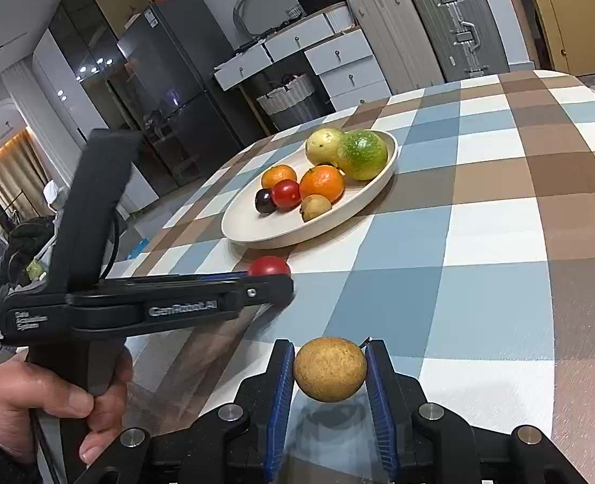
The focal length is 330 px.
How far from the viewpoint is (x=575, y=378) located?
95 millimetres

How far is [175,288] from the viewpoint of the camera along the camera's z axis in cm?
14.5

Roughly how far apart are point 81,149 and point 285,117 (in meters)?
2.580

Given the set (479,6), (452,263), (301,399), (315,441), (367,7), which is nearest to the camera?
(315,441)

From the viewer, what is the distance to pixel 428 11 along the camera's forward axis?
3.969 feet

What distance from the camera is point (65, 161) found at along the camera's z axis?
9.412ft

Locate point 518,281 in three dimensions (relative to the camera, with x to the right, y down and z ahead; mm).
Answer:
(121, 20, 150)

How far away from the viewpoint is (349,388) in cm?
10.7

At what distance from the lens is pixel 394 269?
209 mm

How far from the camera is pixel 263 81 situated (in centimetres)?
229.0

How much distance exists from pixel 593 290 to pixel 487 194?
0.117 metres

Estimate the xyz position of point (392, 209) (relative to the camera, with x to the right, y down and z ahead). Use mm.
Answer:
(78, -28, 263)

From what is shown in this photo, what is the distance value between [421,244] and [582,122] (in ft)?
0.789

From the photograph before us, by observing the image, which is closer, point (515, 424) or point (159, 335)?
point (515, 424)

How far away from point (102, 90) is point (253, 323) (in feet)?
10.296

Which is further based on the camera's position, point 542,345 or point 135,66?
point 135,66

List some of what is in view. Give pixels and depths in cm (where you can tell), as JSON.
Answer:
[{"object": "tomato", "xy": [268, 266]}, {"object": "round brown fruit", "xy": [329, 370], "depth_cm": 10.6}, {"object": "plate", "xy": [260, 234]}]

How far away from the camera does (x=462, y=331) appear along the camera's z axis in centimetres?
14.8
